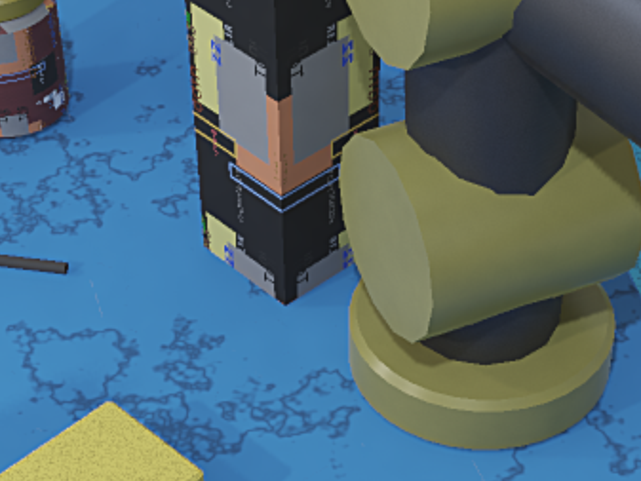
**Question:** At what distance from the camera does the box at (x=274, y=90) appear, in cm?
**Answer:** It's 87.9 cm away.

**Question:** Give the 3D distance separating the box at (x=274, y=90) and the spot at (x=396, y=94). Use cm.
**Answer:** It's about 24.8 cm.

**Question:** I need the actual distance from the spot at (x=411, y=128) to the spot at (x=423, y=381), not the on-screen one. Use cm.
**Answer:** About 13.1 cm, straight-line.

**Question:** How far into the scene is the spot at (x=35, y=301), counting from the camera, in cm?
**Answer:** The spot at (x=35, y=301) sits about 97.8 cm away.

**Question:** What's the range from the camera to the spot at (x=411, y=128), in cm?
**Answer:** The camera is 82.9 cm from the spot at (x=411, y=128).

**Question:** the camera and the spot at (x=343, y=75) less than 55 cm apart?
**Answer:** No.

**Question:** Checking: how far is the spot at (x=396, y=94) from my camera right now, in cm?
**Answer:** Close to 111.7 cm.

